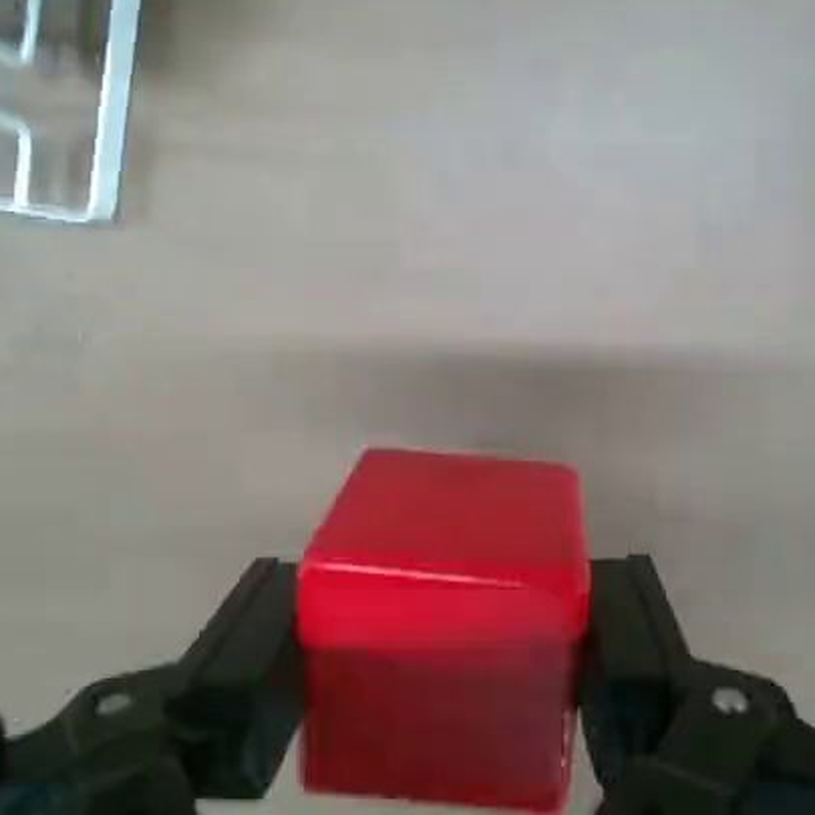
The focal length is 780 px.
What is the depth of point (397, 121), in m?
0.269
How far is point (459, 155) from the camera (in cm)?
26.9
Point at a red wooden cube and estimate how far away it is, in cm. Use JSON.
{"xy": [441, 604], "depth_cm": 11.7}
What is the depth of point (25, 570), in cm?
29.7
